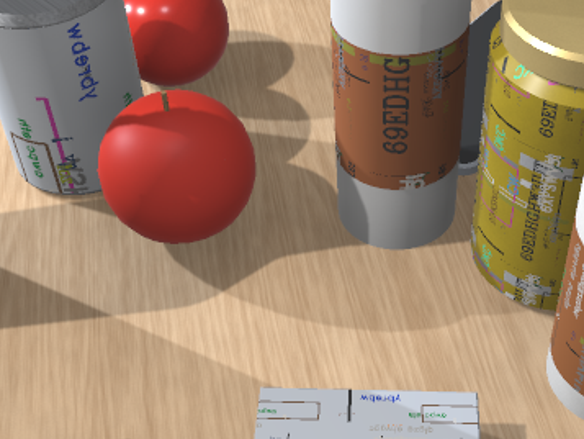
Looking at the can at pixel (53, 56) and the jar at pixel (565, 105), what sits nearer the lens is the jar.
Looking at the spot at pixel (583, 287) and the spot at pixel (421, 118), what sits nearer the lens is the spot at pixel (583, 287).
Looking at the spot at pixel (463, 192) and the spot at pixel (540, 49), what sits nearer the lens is the spot at pixel (540, 49).
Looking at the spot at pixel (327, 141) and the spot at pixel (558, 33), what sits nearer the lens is the spot at pixel (558, 33).
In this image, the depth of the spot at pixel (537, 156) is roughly 16 inches.
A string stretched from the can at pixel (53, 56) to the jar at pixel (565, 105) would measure 9 inches.
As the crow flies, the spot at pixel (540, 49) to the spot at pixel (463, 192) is 6 inches.
